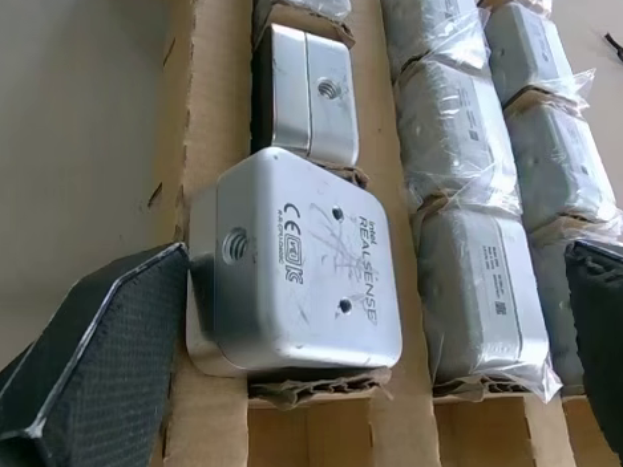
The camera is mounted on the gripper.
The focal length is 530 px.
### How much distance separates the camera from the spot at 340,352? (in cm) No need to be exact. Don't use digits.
ten centimetres

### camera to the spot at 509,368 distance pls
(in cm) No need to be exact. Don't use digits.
twelve centimetres

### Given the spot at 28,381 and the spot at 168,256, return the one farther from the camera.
the spot at 168,256

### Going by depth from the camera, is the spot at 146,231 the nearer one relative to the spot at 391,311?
no

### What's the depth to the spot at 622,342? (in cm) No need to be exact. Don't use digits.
eight centimetres

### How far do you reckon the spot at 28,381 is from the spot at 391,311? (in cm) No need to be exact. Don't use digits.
seven centimetres

